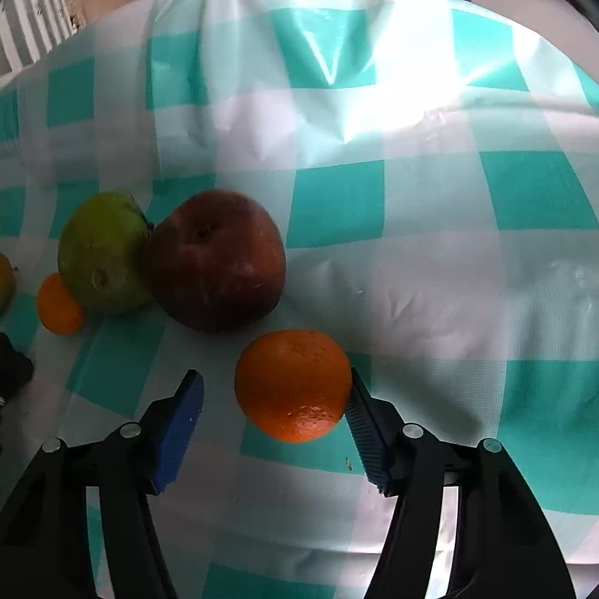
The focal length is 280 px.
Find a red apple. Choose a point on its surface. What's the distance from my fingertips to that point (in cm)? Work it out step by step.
Where the fingertips would meet: at (273, 383), depth ≈ 12.9 cm
Red apple: at (217, 261), depth ≈ 10.2 cm
Forward = object depth − fingertip depth = 10.2 − 12.9 = -2.7 cm
Right of the fingertips ≈ -2.1 cm
Down from the fingertips ≈ -5.3 cm
Straight-line distance = √(forward² + right² + down²) = √((-2.7)² + (-2.1)² + (-5.3)²) = 6.3 cm
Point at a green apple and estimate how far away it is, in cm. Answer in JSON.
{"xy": [104, 254], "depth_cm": 11.0}
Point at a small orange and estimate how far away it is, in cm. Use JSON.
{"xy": [293, 385], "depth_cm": 8.8}
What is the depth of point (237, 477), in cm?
10.3
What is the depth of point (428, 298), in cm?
9.6
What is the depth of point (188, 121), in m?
0.153
